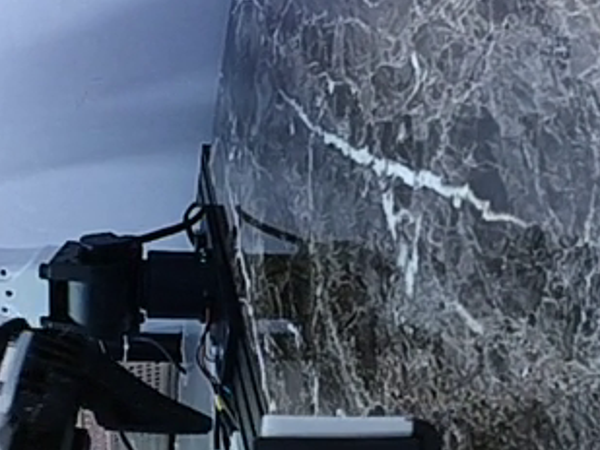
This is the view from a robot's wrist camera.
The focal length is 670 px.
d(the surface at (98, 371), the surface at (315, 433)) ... 289 mm
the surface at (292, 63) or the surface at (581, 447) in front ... the surface at (581, 447)
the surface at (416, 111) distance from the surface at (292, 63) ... 186 mm
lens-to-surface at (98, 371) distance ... 340 mm
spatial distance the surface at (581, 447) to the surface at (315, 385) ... 200 mm
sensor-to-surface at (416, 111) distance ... 224 mm
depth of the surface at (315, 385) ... 325 mm
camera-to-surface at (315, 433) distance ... 79 mm
